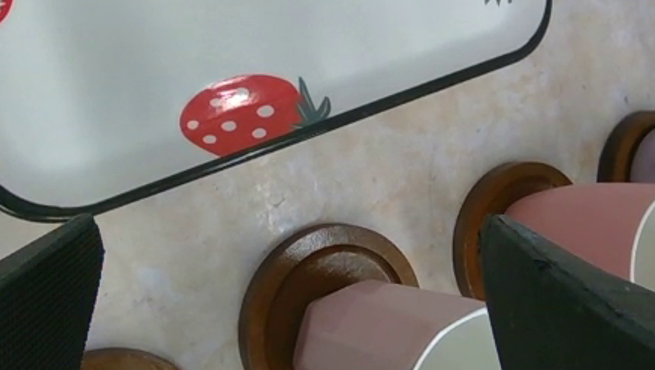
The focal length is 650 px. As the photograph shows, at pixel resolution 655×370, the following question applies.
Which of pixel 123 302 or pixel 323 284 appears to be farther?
pixel 323 284

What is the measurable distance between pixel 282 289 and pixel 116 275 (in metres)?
0.084

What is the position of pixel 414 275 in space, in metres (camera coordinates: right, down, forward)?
(0.049, 0.051, 0.380)

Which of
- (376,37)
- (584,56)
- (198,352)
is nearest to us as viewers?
(198,352)

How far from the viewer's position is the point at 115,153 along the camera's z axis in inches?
11.82

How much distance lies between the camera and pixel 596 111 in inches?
18.35

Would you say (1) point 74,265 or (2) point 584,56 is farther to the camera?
(2) point 584,56

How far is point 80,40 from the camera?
0.953 feet

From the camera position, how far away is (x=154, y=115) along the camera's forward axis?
1.015 feet

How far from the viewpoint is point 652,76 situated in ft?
1.622

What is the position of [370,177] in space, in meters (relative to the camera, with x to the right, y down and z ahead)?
(0.024, -0.005, 0.376)

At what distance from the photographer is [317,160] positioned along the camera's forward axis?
1.175ft

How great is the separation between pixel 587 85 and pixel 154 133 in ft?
1.009

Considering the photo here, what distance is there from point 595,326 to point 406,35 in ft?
0.995

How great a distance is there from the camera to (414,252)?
39.3 centimetres

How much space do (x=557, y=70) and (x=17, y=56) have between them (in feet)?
1.109

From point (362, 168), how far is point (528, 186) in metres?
0.119

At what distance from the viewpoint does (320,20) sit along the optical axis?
35.2 centimetres

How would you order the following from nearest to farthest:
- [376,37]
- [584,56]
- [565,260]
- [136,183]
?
[565,260], [136,183], [376,37], [584,56]

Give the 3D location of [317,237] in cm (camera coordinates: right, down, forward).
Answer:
(-0.6, 2.8, 35.1)

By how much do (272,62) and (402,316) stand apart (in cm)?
14.8

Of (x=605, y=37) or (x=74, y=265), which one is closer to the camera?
(x=74, y=265)

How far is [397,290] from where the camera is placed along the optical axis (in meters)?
0.299
